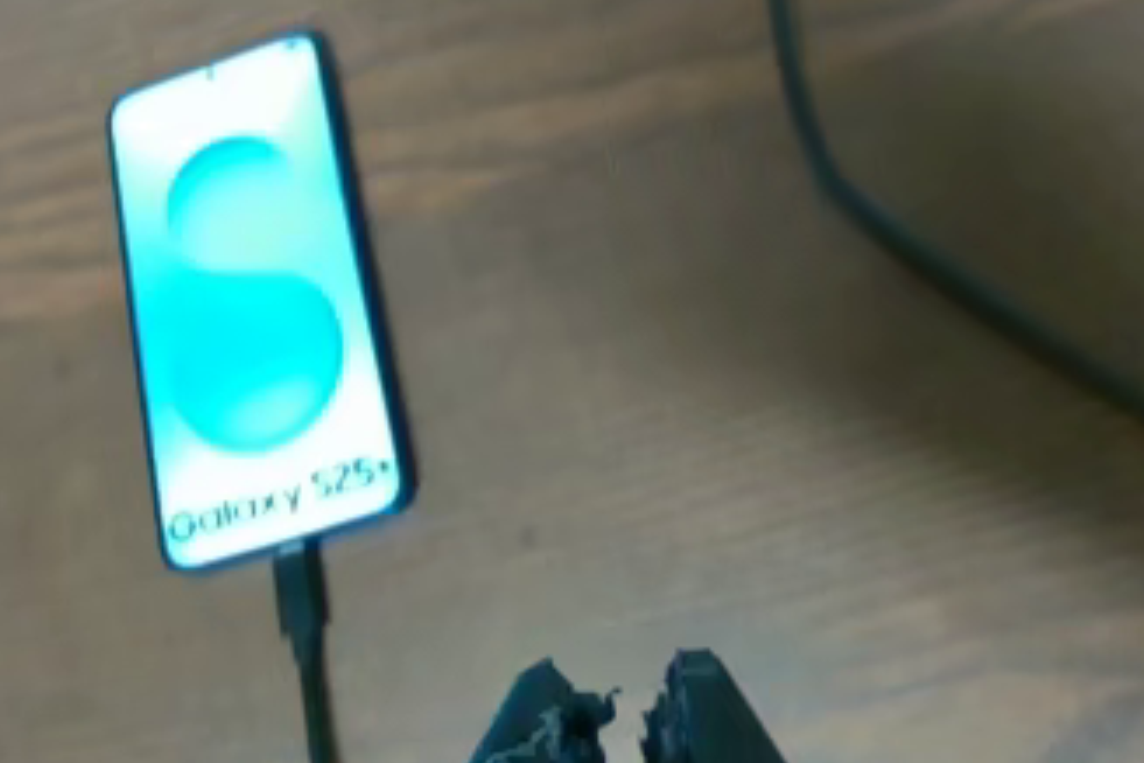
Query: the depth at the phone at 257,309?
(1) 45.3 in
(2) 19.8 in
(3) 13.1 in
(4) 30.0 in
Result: 3
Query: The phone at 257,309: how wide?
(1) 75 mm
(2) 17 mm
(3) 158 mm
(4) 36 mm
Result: 1
